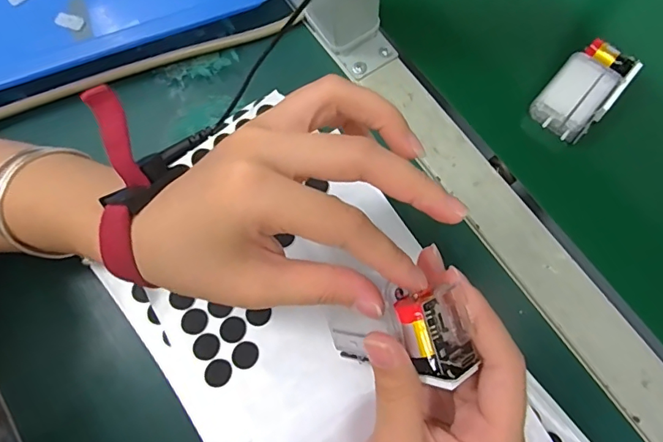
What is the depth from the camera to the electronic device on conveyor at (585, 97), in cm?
33.7
